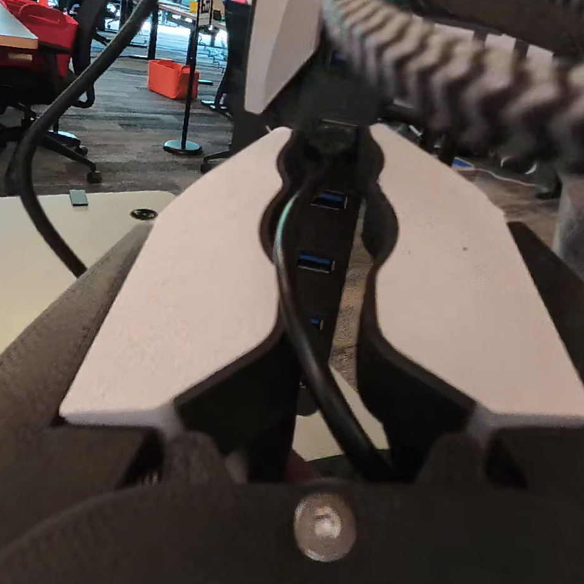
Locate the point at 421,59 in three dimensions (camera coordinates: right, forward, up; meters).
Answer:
(0.011, 0.039, 0.020)

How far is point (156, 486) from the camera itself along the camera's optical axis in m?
0.059

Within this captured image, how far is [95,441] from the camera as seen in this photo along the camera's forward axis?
68mm

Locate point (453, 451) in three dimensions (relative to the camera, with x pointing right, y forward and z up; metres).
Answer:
(0.019, 0.063, -0.017)

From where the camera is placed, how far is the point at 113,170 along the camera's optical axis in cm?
272.9

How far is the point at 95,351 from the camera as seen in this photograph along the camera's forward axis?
7.6 cm

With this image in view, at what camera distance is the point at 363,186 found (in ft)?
0.390

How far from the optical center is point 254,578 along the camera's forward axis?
5.3 centimetres

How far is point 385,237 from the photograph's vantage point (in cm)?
9.1

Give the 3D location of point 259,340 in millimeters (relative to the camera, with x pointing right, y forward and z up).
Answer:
(-4, 75, -6)

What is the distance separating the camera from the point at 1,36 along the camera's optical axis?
1.390m

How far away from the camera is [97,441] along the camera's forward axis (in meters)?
0.067
